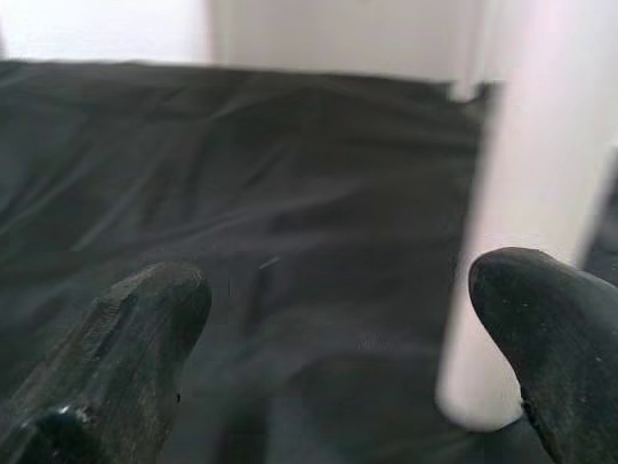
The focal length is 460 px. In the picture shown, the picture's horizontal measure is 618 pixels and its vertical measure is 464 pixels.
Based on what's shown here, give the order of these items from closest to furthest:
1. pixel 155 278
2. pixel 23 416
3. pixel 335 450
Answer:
pixel 23 416, pixel 155 278, pixel 335 450

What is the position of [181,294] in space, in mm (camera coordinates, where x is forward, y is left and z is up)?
(84, 23, -11)

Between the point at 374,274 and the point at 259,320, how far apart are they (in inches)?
2.24

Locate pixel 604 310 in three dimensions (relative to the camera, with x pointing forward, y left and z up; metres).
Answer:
(0.069, -0.044, -0.012)

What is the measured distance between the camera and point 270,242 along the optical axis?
0.223 m

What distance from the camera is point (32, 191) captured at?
263mm

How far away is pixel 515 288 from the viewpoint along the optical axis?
0.085 m

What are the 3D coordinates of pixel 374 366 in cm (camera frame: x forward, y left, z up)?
(15.2, -2.1, -4.4)

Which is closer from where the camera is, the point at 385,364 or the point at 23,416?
the point at 23,416

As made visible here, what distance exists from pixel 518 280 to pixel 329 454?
7.3 cm

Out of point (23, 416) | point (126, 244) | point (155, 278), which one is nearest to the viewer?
point (23, 416)

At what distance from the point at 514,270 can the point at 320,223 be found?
16.0cm

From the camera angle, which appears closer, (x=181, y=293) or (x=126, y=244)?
(x=181, y=293)

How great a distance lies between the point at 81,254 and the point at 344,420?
0.459 feet

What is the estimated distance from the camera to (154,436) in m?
0.071

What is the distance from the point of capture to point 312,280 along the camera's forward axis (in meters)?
0.195

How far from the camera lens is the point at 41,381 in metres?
0.059

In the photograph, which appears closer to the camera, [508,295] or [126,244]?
[508,295]

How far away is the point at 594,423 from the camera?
0.065 meters

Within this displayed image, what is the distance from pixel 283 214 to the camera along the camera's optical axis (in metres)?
0.252

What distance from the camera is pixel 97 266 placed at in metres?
0.196

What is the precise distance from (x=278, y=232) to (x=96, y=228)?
3.56 inches

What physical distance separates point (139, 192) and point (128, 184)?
0.61 inches
